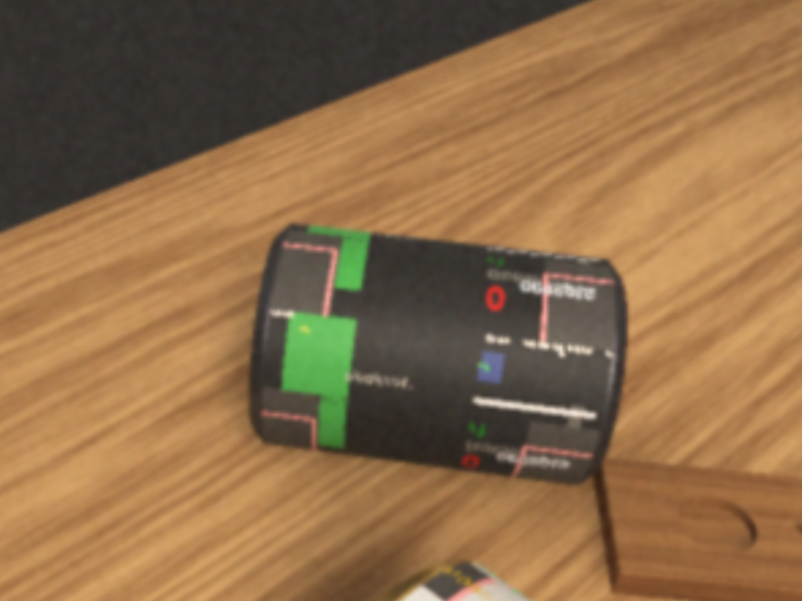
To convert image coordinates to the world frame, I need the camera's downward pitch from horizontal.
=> 37 degrees
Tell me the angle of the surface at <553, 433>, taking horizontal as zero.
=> 82 degrees
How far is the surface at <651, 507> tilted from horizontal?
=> 0 degrees
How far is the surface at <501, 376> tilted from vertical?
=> 33 degrees
